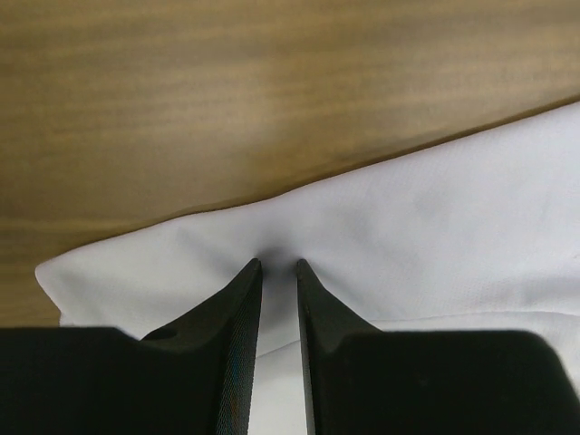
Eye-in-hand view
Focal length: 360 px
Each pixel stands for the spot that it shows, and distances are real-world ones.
Let me check the distance from the point at [131, 46] to the point at [518, 276]. Roughly is fine. Say it as you would aloud. Answer: One hundred eighty millimetres.
What distance separates the point at [131, 46] from the camera? Roughly is fine. Say it as you would aloud. Answer: One hundred twenty-five millimetres.
Of the two, the point at [518, 276] and the point at [241, 85], which one is farther back? Answer: The point at [518, 276].
Quick one: depth of the point at [273, 81]? Roughly is fine. Say it as you would aloud. Answer: One hundred twenty-eight millimetres.
distance camera the point at [473, 373]
Roughly is fine. Say it as you would aloud. Answer: Thirty-one millimetres.
Need depth of the point at [496, 227] from the camera. Roughly is fine. Say it as you would aloud. Answer: One hundred forty-three millimetres.
How far is the point at [445, 158] from where the picture was taken? Roughly is fine. Say it as you would aloud. Answer: One hundred thirty-four millimetres.
